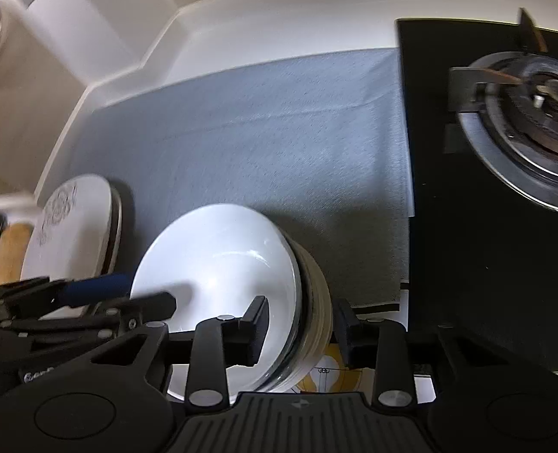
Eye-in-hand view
camera to the spot at pixel [497, 30] distance pls
Give it in centimetres. Answer in a sentence. -> The camera is separated from the spot at pixel [497, 30] by 28.4 cm.
In this picture, how far from the camera is the black gas hob? Give it in centimetres. Answer in a sentence. -> The distance from the camera to the black gas hob is 20.9 cm.
Distance of the spot at pixel [526, 145] from the lens? Give it in centimetres. Answer in a sentence. -> The range from the camera to the spot at pixel [526, 145] is 21.4 cm.
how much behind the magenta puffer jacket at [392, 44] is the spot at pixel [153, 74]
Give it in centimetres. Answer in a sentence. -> This image doesn't seem to have a magenta puffer jacket in it.
